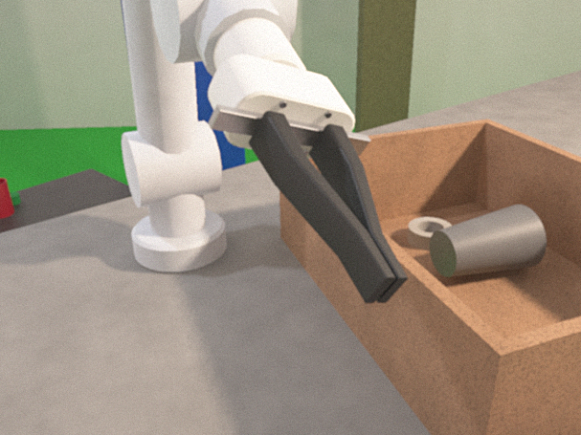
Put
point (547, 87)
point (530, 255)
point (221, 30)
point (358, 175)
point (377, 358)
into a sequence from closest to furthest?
point (358, 175) → point (221, 30) → point (377, 358) → point (530, 255) → point (547, 87)

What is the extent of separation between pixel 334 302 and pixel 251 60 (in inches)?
12.26

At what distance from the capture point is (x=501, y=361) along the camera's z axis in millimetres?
342

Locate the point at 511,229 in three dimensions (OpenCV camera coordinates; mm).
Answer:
(233, 13, 601)

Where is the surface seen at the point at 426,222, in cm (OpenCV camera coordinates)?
(17.1, 0.6, 71.5)

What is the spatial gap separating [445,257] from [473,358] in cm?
24.6

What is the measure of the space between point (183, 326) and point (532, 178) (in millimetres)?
447

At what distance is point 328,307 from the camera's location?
0.591 meters

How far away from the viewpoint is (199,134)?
0.632 metres

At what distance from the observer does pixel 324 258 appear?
591 millimetres

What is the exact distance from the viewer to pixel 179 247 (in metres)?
0.642

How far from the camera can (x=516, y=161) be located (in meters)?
0.712

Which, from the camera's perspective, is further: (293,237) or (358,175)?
(293,237)

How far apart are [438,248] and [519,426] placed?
10.14 inches

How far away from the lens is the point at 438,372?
1.348ft

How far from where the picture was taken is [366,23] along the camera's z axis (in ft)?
9.051

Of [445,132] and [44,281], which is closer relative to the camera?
[44,281]
